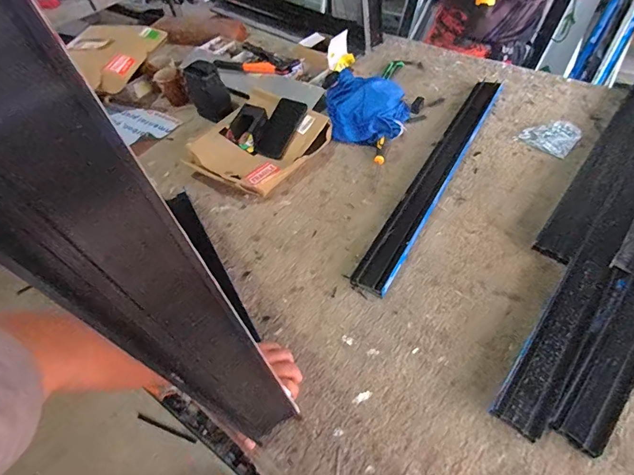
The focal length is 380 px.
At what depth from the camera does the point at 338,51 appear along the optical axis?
3.703 ft

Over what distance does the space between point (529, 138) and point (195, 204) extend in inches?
31.74

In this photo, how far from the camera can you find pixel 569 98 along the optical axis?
0.971 metres

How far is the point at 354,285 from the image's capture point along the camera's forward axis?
0.693 meters

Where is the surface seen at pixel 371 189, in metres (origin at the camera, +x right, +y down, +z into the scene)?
(0.124, -0.109, 0.846)

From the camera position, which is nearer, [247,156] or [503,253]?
[503,253]

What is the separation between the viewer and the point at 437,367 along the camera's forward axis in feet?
1.918

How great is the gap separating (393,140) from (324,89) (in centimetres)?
26.4

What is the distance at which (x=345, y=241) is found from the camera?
2.484 ft

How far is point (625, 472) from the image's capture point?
1.525 ft

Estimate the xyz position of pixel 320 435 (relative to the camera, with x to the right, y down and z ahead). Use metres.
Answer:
(0.006, 0.287, 0.547)

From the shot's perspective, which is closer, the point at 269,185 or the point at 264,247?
the point at 264,247

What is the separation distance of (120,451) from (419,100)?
1.446 meters

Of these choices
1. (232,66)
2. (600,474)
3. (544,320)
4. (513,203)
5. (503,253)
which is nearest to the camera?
(600,474)

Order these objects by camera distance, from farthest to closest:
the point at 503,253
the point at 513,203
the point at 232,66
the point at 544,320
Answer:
the point at 232,66 > the point at 513,203 > the point at 503,253 > the point at 544,320

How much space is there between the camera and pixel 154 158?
1.003 meters

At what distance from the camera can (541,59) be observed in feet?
6.497

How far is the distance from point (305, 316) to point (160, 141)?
68.3 centimetres

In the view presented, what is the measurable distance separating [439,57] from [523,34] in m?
0.281

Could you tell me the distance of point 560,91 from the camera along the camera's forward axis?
99.0cm

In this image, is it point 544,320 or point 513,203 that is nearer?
point 544,320

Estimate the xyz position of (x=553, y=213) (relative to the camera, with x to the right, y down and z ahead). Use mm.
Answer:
(470, -48, 721)
